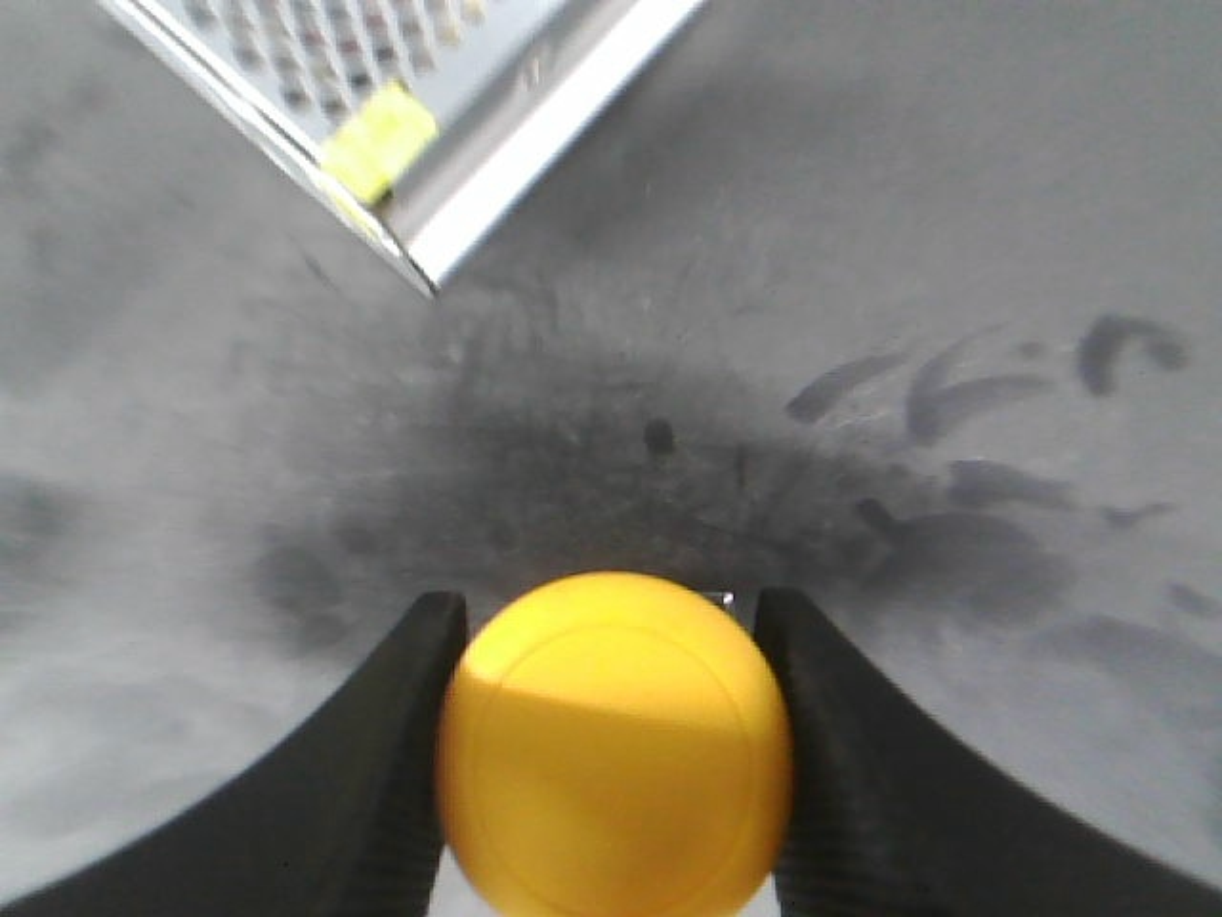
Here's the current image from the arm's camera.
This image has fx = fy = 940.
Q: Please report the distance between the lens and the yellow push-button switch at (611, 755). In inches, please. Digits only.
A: 3.8
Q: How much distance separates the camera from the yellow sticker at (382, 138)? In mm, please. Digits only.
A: 152
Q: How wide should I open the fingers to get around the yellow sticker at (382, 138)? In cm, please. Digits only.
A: 1.3
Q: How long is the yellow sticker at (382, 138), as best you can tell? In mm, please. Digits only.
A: 19
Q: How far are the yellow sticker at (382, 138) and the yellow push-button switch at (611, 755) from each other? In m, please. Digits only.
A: 0.104
